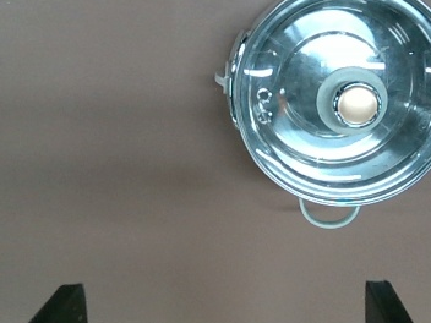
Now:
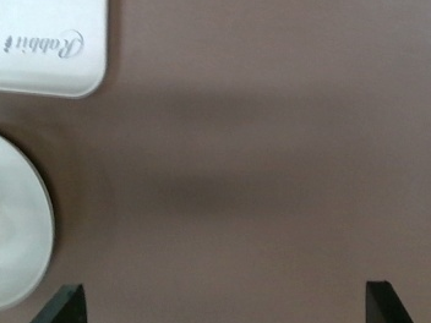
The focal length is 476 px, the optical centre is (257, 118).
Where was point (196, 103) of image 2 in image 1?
[22, 38]
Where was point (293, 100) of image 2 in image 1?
[89, 36]
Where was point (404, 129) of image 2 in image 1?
[162, 55]
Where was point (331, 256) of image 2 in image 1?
[120, 142]
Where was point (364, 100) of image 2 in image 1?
[135, 36]
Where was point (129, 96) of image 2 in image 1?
out of view
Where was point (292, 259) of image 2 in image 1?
[94, 146]
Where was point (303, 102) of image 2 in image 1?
[96, 37]
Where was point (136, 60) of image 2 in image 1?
out of view
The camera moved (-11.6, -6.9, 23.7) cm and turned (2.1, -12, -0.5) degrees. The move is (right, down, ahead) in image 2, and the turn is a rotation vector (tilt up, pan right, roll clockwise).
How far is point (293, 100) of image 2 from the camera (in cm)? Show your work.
In image 1: (89, 36)
Lens distortion: small
Corrected for the turn = (89, 36) rotated by (-2.1, 12, 0.5) degrees = (196, 56)
Shift in x = 196 - 293 = -97 px
Pixels from centre = 196 - 257 = -61 px
Depth = (focal length × move right - pixels from centre × move ahead) / shift = (476 × (-11.6) - (-61) × 23.7) / (-97) = (-5521.6 - (-1445.7)) / (-97) = -4075.9 / (-97) = 42.0 cm
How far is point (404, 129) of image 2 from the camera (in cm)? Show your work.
In image 1: (162, 55)
Lens distortion: small
Corrected for the turn = (162, 55) rotated by (-2.1, 12, 0.5) degrees = (264, 73)
Shift in x = 264 - 404 = -140 px
Pixels from centre = 264 - 257 = 7 px
Depth = (focal length × move right - pixels from centre × move ahead) / shift = (476 × (-11.6) - 7 × 23.7) / (-140) = (-5521.6 - 165.9) / (-140) = -5687.5 / (-140) = 40.6 cm
